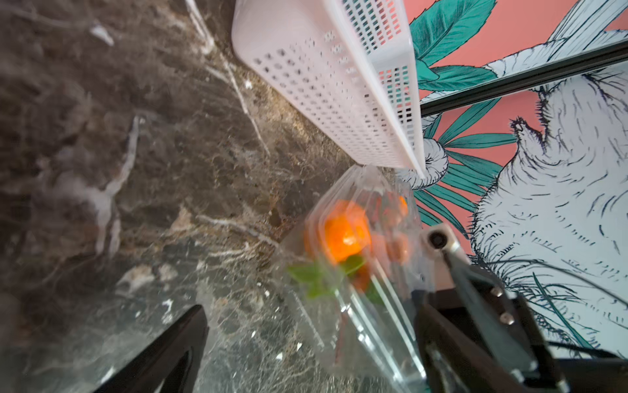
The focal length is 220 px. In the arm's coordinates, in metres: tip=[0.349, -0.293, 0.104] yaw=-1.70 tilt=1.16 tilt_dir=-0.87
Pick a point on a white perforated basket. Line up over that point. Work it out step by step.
White perforated basket: at (330, 51)
Spot straight below the gripper: (196, 297)
Error right in the picture ≈ 0.020 m
Error up in the picture ≈ 0.149 m
Picture right, in the arm's axes = (cos(yaw), sin(yaw)) = (cos(-1.70), sin(-1.70)) = (-0.129, -0.992)
Picture up, in the arm's axes = (-sin(yaw), cos(yaw)) = (0.992, -0.129)
Move = error right * picture right + error up * picture up = 0.020 * (-0.129, -0.992) + 0.149 * (0.992, -0.129) = (0.145, -0.039) m
Goal = tip + move = (0.349, -0.293) + (0.145, -0.039) = (0.494, -0.332) m
Length of the move = sqrt(0.145^2 + (-0.039)^2) = 0.150 m
Lined up before the move (within 0.02 m)? 0.150 >= 0.02, so no
